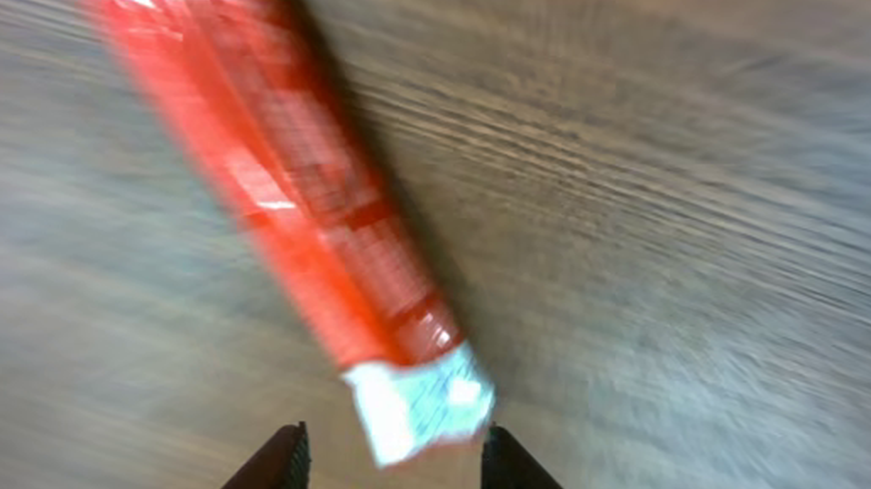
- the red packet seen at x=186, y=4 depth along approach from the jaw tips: 1.9 cm.
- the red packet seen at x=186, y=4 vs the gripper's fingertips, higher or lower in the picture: Higher.
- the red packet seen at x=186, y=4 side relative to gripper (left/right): Left.
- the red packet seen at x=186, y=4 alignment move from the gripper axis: Left: 3.2 cm, up: 7.1 cm.
